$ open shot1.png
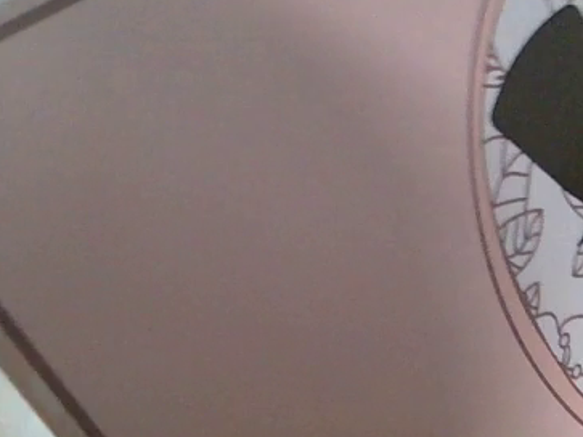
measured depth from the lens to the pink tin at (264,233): 81 millimetres
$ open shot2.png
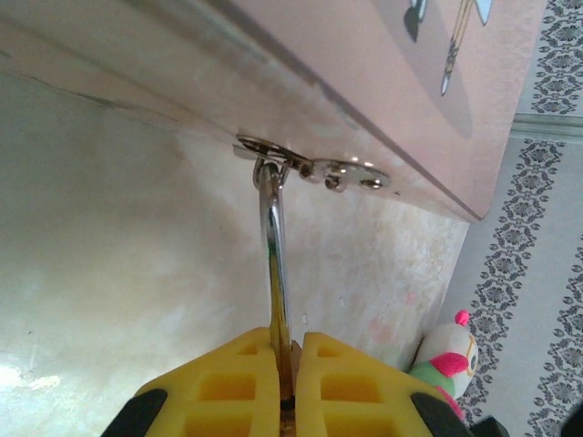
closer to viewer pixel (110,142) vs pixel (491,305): Pixel (110,142)
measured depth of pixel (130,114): 108 millimetres
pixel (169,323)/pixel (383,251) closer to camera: Pixel (169,323)
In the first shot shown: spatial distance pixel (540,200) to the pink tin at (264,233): 49 millimetres
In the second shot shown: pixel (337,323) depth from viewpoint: 279 millimetres
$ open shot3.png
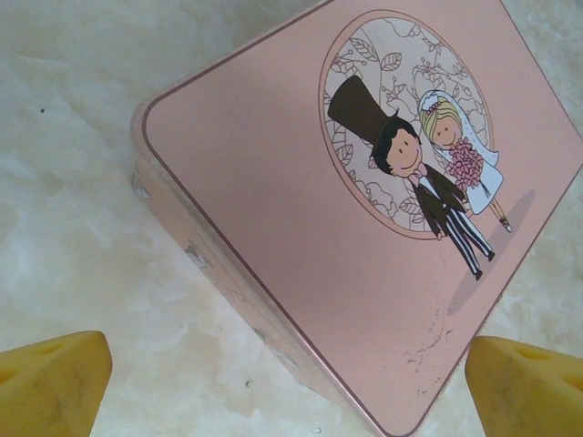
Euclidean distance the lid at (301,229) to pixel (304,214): 6 millimetres
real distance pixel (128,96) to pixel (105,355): 163 millimetres
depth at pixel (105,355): 94 millimetres
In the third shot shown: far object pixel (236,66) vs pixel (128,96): Pixel (128,96)
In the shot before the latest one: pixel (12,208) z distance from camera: 91 millimetres
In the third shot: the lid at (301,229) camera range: 147 millimetres
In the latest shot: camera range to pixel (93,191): 193 millimetres
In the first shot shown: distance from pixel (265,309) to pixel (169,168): 21 millimetres
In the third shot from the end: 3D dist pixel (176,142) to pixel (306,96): 19 millimetres
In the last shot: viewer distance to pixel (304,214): 149 millimetres
